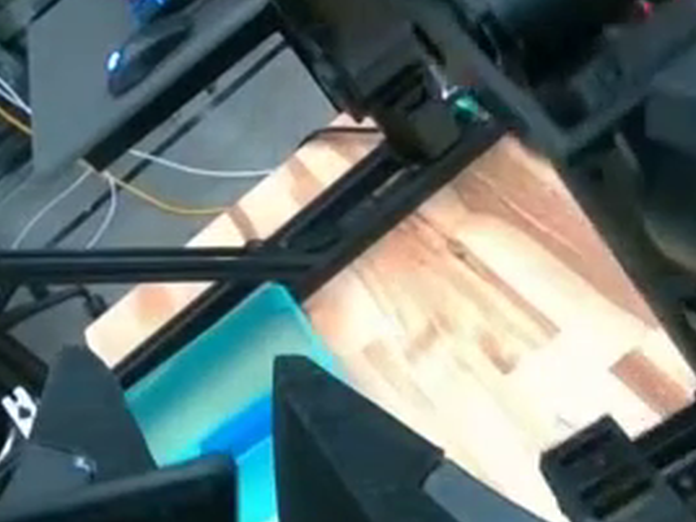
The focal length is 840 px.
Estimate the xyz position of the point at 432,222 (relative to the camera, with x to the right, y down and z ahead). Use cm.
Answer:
(6.1, -3.0, 66.1)

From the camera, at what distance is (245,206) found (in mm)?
815

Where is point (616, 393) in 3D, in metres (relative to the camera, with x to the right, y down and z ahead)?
(0.143, 0.072, 0.491)

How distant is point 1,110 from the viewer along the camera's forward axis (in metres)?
2.724

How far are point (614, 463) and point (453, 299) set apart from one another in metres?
0.290

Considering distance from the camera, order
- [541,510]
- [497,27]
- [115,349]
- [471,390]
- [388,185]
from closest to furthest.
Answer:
[497,27] < [541,510] < [471,390] < [388,185] < [115,349]

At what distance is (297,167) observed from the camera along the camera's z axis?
81.0 centimetres

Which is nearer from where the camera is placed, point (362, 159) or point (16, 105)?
point (362, 159)

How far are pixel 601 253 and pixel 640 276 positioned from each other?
283 millimetres

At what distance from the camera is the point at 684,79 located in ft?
0.692

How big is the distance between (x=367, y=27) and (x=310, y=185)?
219 mm

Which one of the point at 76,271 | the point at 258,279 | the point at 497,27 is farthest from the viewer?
the point at 258,279

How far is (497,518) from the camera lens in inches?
2.75

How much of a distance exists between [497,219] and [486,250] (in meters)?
0.027

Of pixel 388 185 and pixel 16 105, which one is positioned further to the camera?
pixel 16 105

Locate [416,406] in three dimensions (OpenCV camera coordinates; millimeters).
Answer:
(41, 92, 554)

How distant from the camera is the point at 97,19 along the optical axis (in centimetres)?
125.0

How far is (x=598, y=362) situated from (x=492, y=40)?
12.38 inches

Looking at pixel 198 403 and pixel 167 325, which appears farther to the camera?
pixel 167 325

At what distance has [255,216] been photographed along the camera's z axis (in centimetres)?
79.3

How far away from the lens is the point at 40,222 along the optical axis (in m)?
3.035

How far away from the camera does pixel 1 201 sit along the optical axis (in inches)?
118.67
